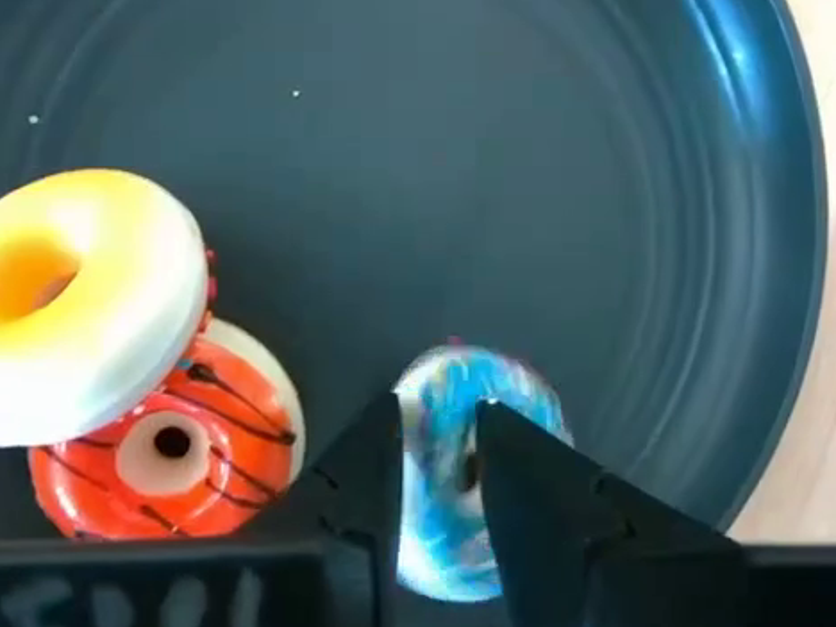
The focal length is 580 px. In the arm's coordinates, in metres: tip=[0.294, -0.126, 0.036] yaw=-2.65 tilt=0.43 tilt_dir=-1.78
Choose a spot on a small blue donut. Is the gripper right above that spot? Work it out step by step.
Small blue donut: pixel (465, 463)
Going straight down, the gripper lands at: (447, 422)
Offset right in the picture ≈ 0.002 m
Offset up in the picture ≈ -0.008 m
Picture right, in the arm's axes = (cos(yaw), sin(yaw)) = (cos(-2.65), sin(-2.65)) = (-0.882, -0.472)
Picture up, in the arm's axes = (-sin(yaw), cos(yaw)) = (0.472, -0.882)
Move = offset right × picture right + offset up × picture up = 0.002 × (-0.882, -0.472) + (-0.008) × (0.472, -0.882) = (-0.006, 0.006) m
Target = tip + move = (0.294, -0.126) + (-0.006, 0.006) = (0.288, -0.120) m
Distance to move = √((-0.006)² + 0.006²) = 0.008 m
Lined up (within 0.02 m)? 0.008 < 0.02, so yes
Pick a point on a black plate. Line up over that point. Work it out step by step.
Black plate: pixel (586, 209)
Going straight down, the gripper lands at: (447, 422)
Offset right in the picture ≈ 0.060 m
Offset up in the picture ≈ 0.049 m
Picture right, in the arm's axes = (cos(yaw), sin(yaw)) = (cos(-2.65), sin(-2.65)) = (-0.882, -0.472)
Picture up, in the arm's axes = (-sin(yaw), cos(yaw)) = (0.472, -0.882)
Move = offset right × picture right + offset up × picture up = 0.060 × (-0.882, -0.472) + 0.049 × (0.472, -0.882) = (-0.030, -0.072) m
Target = tip + move = (0.294, -0.126) + (-0.030, -0.072) = (0.264, -0.198) m
Distance to move = √((-0.030)² + (-0.072)²) = 0.078 m
Lined up before the move (within 0.02 m)? 0.078 ≥ 0.02, so no
